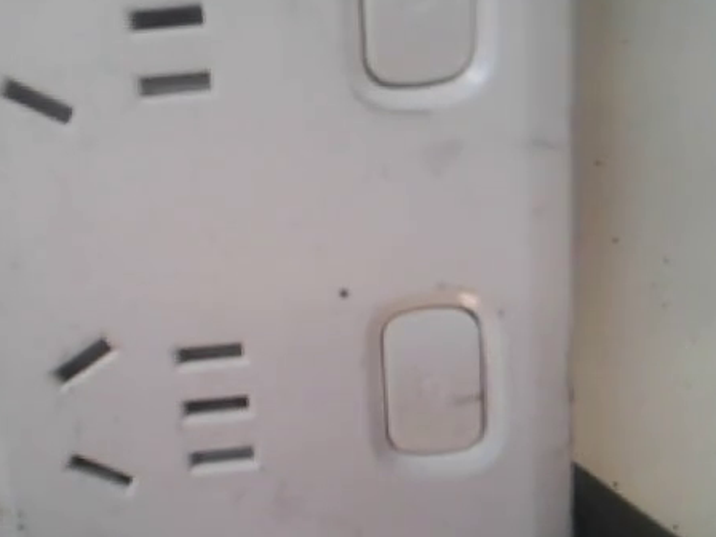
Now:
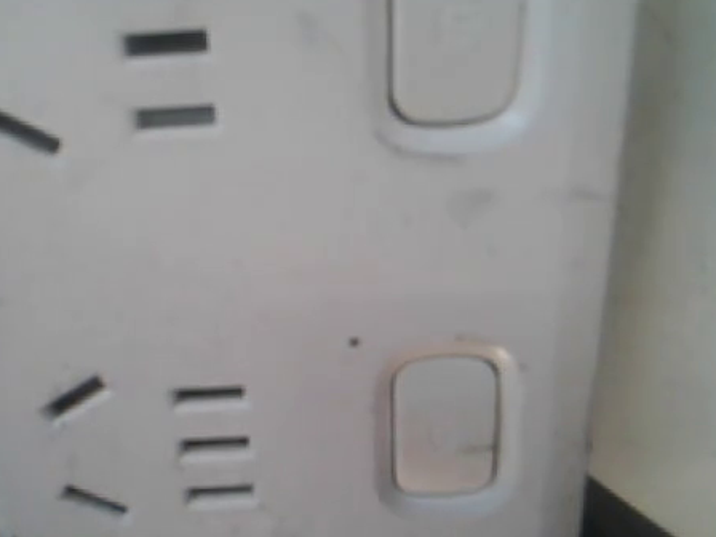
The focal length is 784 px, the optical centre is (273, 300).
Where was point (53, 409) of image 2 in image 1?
moved
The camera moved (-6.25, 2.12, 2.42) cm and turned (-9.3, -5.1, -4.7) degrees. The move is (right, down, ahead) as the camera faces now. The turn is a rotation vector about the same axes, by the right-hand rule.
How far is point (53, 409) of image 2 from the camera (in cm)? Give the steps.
Same point in image 1: it moved, so can't triangulate
Depth ≈ 7.2 cm
